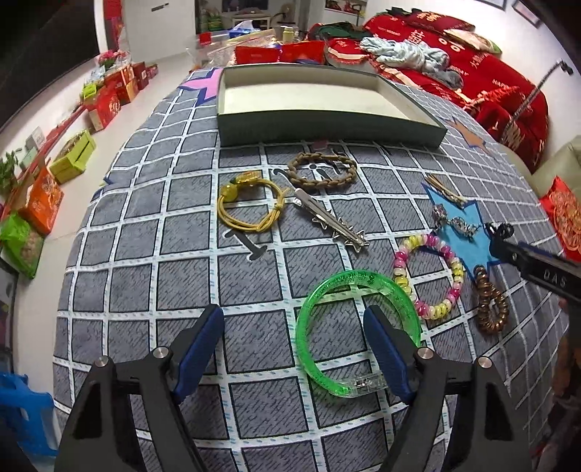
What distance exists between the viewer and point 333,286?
12.9 cm

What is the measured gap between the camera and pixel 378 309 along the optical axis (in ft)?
0.347

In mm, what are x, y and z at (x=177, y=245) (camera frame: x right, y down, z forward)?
(-80, -2, 140)

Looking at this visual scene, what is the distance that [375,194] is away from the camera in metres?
0.180

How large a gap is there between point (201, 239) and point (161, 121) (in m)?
0.217

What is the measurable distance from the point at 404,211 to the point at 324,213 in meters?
0.077

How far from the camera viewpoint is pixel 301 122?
0.192 meters

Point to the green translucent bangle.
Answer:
[316,301]

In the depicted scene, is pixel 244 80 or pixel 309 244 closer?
pixel 309 244

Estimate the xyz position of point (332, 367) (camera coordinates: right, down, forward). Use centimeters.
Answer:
(2.2, 6.6, 11.1)

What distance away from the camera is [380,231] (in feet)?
0.527

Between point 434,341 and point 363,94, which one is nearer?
point 434,341

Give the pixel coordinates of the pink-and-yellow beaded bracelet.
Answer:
(453, 261)

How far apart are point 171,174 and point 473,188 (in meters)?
0.348

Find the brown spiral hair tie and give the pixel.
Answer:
[490,312]

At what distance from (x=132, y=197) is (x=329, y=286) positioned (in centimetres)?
18.0

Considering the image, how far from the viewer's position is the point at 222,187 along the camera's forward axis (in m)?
0.168

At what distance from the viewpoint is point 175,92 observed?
28.3 cm

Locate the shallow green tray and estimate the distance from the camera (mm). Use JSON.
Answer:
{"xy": [326, 126], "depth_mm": 202}

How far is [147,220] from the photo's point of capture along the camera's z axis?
149 mm

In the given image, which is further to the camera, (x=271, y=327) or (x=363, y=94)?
(x=363, y=94)
